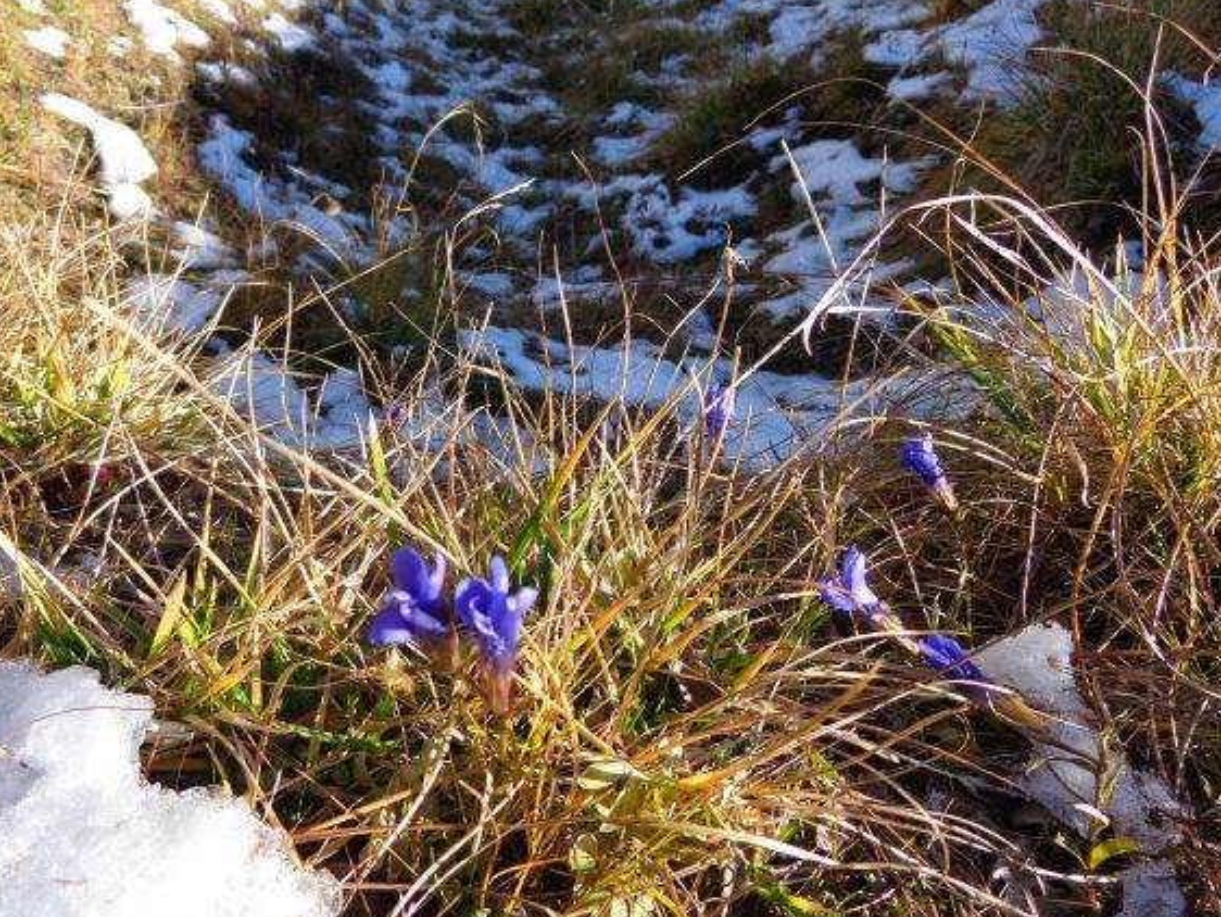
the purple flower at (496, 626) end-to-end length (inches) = 1.7
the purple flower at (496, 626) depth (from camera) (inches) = 13.9
